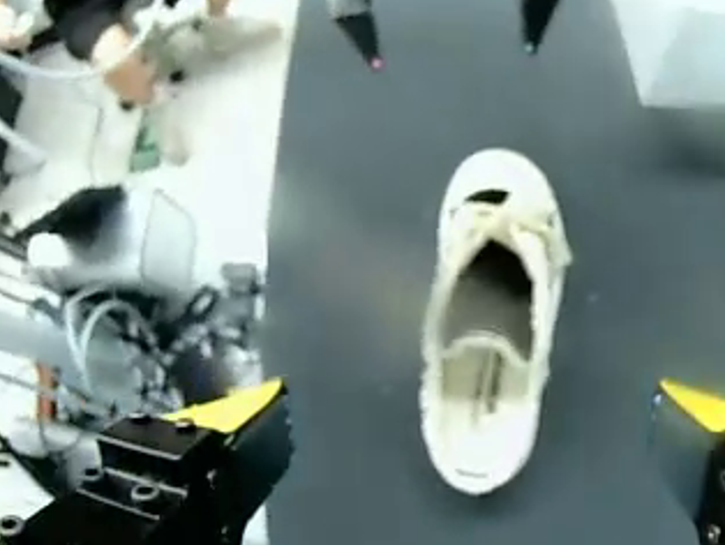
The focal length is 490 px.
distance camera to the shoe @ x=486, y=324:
0.313 meters.
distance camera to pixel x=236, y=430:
0.090 meters.
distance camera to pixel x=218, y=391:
1.077 meters.
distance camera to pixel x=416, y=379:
0.387 meters.
